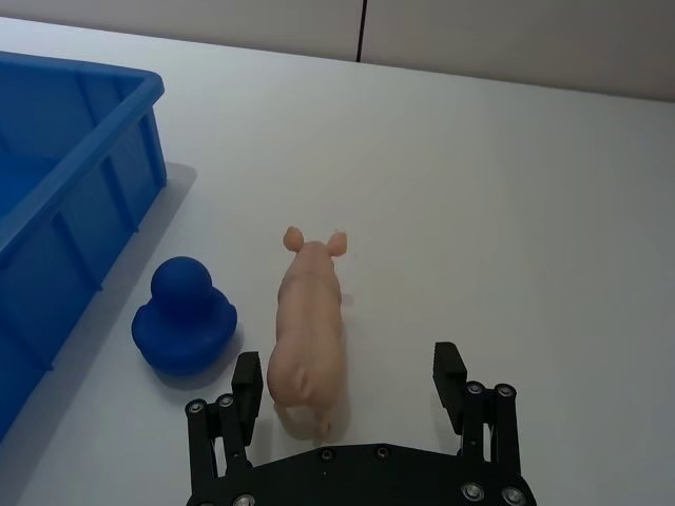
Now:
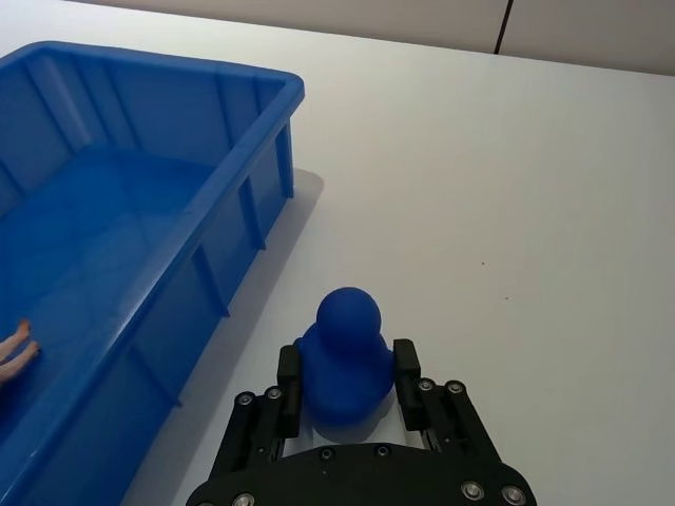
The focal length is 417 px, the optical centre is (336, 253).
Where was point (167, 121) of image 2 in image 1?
[29, 120]
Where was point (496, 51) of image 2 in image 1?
[357, 59]
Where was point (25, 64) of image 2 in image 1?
out of view
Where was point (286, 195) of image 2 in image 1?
[159, 184]
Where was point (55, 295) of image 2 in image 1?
out of view
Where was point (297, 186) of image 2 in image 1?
[171, 177]
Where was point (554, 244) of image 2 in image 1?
[395, 210]
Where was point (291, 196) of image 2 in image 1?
[164, 186]
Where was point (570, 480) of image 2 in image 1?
[399, 381]
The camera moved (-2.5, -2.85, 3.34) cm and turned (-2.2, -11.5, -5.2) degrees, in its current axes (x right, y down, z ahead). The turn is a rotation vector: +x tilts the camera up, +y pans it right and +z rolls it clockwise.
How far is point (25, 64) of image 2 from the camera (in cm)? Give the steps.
In image 1: out of view, so can't triangulate
Estimated depth ≈ 24.2 cm
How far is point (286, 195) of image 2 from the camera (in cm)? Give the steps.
In image 1: (159, 184)
Lens distortion: small
Without the rotation = (159, 184) rotated by (2.2, 11.5, 5.2) degrees = (257, 161)
Parallax in y = 161 - 195 = -34 px
Pixels from centre = 161 - 253 = -92 px
Depth = (focal length * move down - pixels from centre * move ahead) / parallax = (417 * (-2.85) - (-92) * 3.34) / (-34) = (-1188.45 - (-307.28)) / (-34) = -881.17 / (-34) = 25.9 cm
